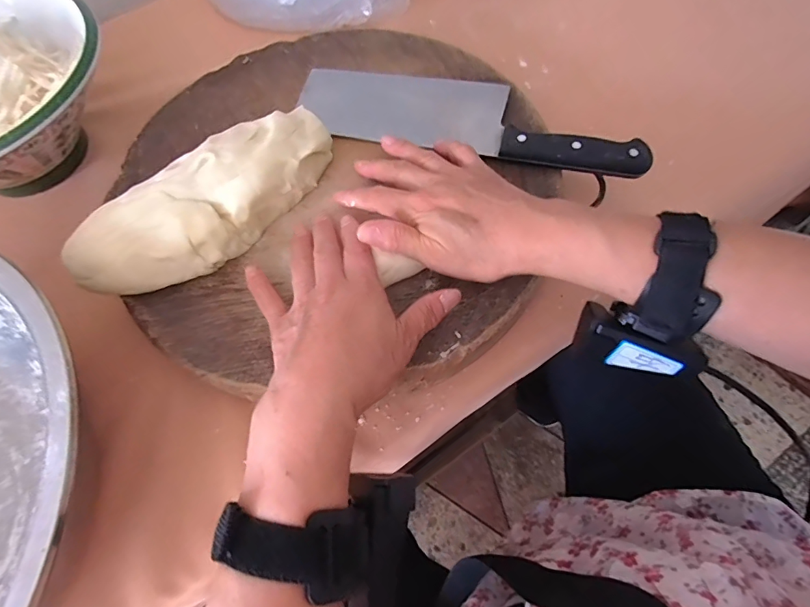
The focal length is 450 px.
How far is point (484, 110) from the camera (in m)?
0.362
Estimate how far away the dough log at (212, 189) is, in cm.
32.9
